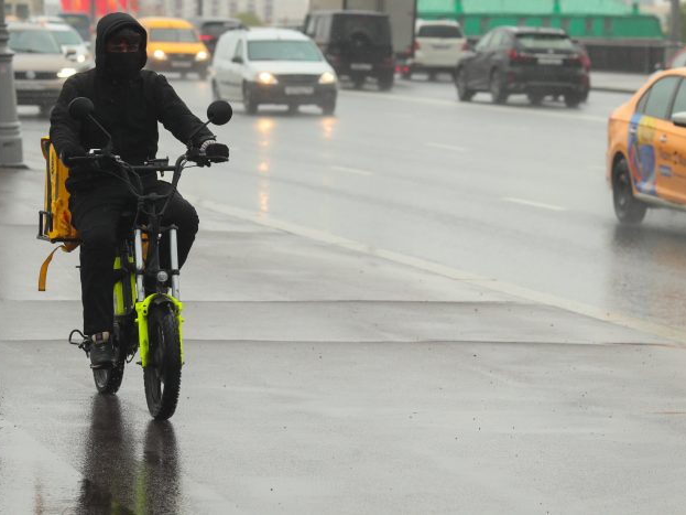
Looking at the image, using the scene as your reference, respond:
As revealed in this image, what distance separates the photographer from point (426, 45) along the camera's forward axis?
56.3 meters

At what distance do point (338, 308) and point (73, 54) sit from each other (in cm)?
2224

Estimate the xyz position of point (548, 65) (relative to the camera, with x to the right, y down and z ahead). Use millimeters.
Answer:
(4195, -3903, 38915)

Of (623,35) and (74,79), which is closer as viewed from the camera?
(74,79)

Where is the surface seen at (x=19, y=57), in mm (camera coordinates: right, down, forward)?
(-5353, -3295, 31567)

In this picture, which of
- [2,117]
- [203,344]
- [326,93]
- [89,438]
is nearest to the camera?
[89,438]

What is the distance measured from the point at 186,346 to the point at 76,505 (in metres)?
3.39

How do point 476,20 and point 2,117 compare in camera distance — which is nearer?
point 2,117

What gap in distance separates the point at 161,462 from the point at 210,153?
1.48 m

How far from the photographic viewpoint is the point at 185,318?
34.8ft

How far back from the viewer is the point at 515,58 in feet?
127

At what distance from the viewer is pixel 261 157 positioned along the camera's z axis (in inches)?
956

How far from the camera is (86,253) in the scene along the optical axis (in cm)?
791

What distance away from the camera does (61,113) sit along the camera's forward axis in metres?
8.02

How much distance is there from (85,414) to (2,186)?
1008 cm

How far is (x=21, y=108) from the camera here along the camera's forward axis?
115 ft

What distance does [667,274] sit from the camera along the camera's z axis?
44.4ft

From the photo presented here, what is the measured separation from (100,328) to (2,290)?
11.4 feet

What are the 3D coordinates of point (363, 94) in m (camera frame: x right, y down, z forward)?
(0.50, -3.87, 45.41)

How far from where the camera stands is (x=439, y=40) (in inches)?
2215

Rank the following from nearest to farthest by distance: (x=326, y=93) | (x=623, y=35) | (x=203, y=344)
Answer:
(x=203, y=344), (x=326, y=93), (x=623, y=35)

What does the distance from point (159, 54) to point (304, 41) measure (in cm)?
1661
